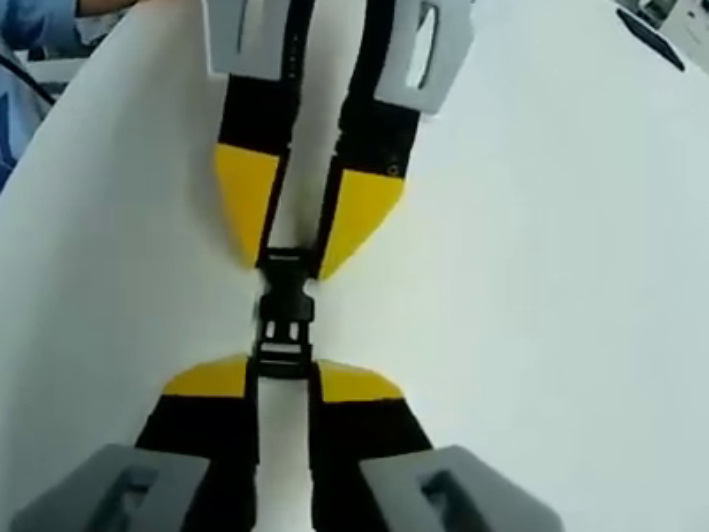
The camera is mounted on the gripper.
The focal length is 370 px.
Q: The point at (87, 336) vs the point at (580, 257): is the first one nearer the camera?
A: yep
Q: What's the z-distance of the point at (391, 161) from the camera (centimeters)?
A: 11.3
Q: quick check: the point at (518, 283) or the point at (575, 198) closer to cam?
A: point at (518, 283)
